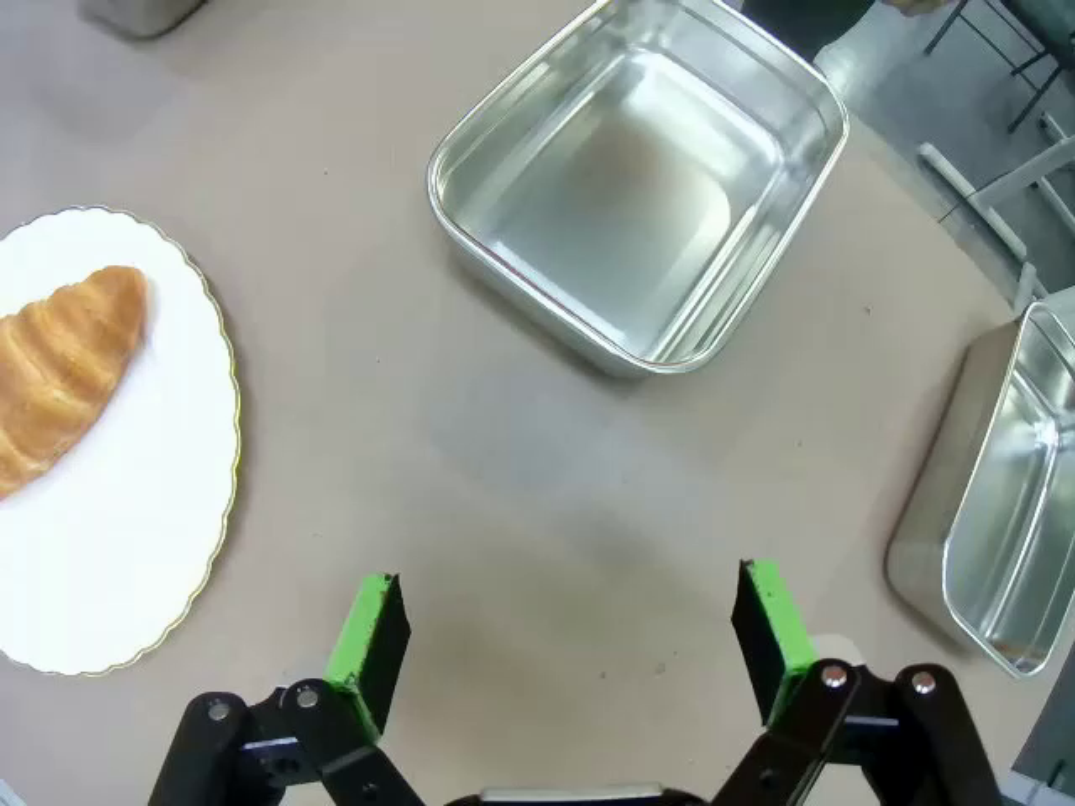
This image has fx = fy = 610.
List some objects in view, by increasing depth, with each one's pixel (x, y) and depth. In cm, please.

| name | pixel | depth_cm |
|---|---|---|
| croissant | [64, 355] | 19.9 |
| white plate | [108, 551] | 21.6 |
| rectangular metal tray | [637, 180] | 27.6 |
| rectangular metal tray | [983, 544] | 28.2 |

